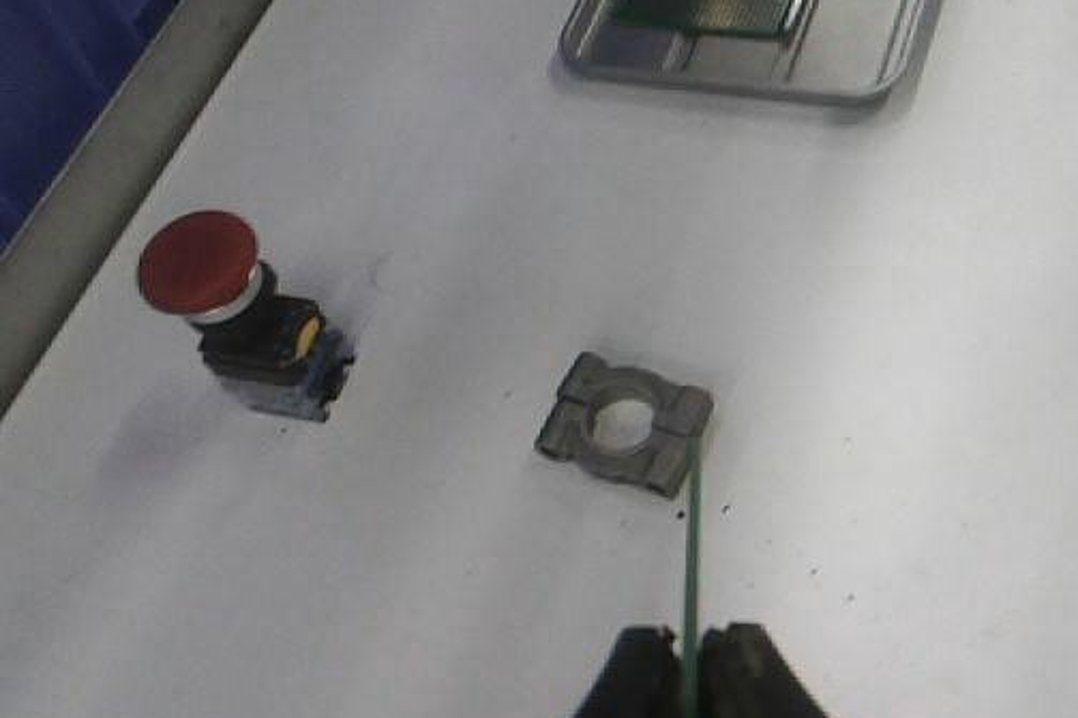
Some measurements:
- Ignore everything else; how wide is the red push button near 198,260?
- 1.4 in.
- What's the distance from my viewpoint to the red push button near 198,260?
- 12.9 in.
